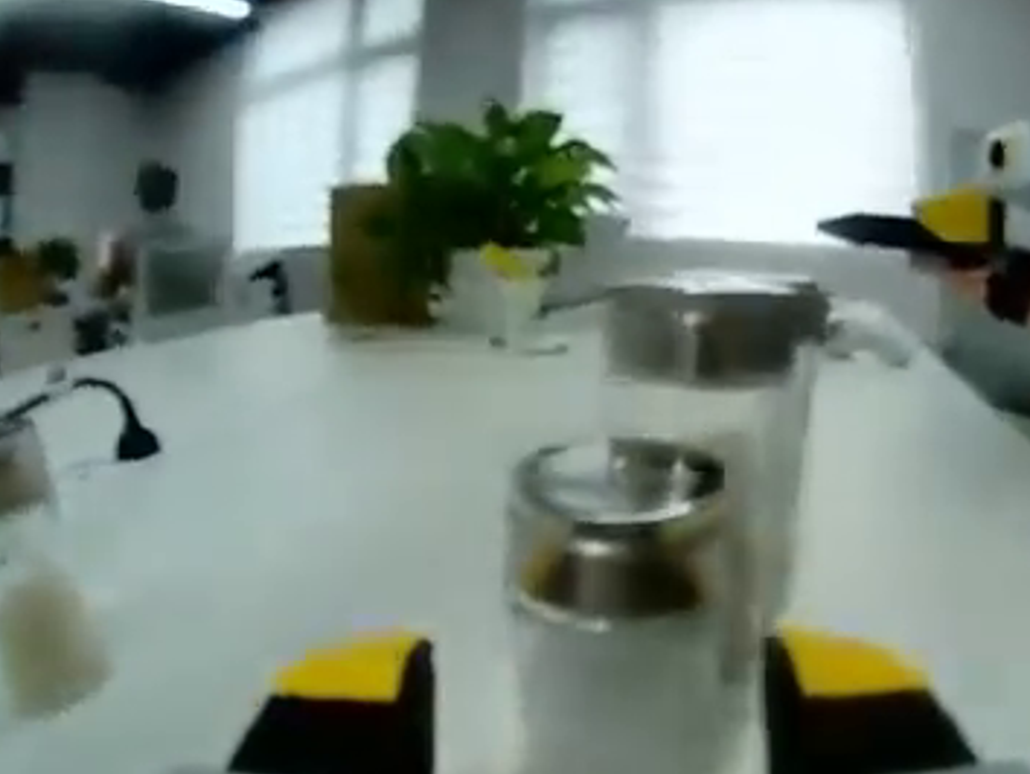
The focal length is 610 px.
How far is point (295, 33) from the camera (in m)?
3.152
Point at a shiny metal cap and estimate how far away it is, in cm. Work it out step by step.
Pixel: (711, 330)
Opposite edges: (717, 274), (717, 382)
Apparent span = 382 − 274 = 108 px
Physical span ≈ 2.8 cm
Distance from the camera = focal length × physical span ÷ apparent span = 610 × 2.8 ÷ 108 = 15.8 cm
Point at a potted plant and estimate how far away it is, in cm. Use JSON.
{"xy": [490, 193], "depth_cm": 87.1}
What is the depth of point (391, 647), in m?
0.101
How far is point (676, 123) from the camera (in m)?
2.364
